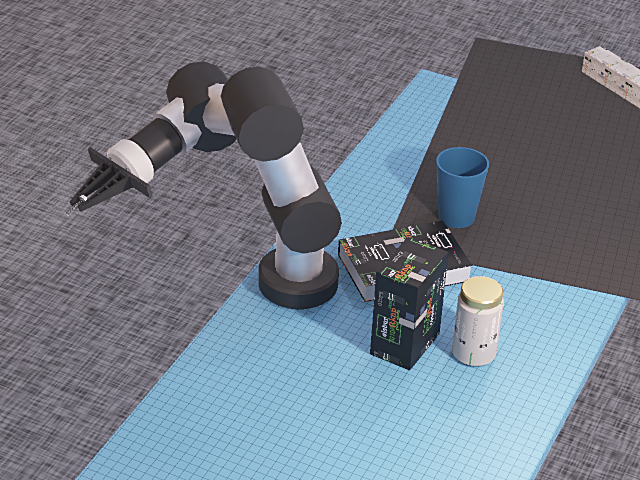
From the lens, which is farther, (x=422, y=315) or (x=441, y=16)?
(x=441, y=16)

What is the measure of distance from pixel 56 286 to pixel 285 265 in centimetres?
110.2

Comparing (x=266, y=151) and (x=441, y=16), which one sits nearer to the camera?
(x=266, y=151)

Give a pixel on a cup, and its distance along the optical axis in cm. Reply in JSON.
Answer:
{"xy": [460, 185], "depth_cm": 249.1}

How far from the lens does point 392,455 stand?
7.072ft

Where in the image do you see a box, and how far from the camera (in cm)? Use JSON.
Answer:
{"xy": [408, 303], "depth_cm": 221.9}

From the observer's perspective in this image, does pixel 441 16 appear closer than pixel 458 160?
No

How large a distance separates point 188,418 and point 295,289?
0.279 m

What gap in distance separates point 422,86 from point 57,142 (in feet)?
3.893

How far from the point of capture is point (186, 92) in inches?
89.98

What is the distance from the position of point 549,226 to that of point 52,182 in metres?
1.446

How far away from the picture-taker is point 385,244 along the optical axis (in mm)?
2464

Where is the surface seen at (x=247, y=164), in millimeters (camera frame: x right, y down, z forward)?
(-167, -173, 3725)

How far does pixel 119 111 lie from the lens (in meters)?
3.877

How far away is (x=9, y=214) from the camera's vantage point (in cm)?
354.0

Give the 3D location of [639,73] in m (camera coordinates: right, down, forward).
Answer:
(0.564, -0.294, 2.862)

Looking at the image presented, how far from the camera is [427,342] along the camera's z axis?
231.5cm

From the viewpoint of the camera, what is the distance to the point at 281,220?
7.511 ft

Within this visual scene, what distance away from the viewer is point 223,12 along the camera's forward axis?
426.8cm
